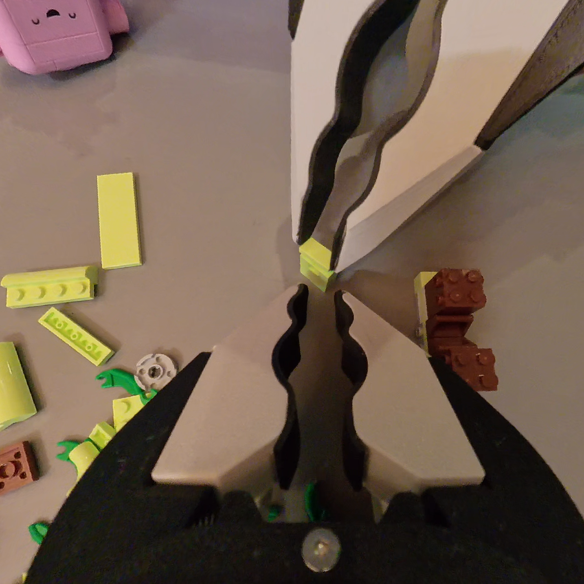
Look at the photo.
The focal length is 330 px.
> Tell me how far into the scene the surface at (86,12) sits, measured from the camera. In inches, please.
The surface at (86,12) sits about 7.0in away.
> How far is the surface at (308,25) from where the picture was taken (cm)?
Its depth is about 10.4cm.
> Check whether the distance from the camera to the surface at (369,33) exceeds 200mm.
No.
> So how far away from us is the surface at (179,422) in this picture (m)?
The surface at (179,422) sits about 0.076m away.
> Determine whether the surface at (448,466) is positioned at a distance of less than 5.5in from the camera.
Yes.
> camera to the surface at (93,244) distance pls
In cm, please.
Around 16.7cm.
